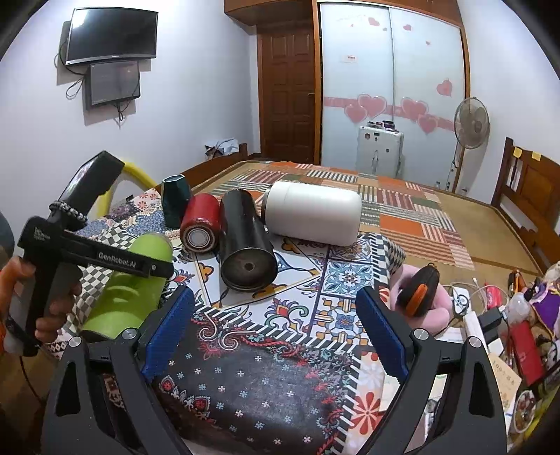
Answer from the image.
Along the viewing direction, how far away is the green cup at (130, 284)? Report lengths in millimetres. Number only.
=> 158
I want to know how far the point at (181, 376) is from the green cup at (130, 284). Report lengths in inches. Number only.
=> 3.7
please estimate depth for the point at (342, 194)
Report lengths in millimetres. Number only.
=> 279
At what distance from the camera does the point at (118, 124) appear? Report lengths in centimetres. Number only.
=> 99.8
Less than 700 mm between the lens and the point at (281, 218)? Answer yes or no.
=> Yes
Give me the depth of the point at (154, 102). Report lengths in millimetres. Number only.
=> 1207
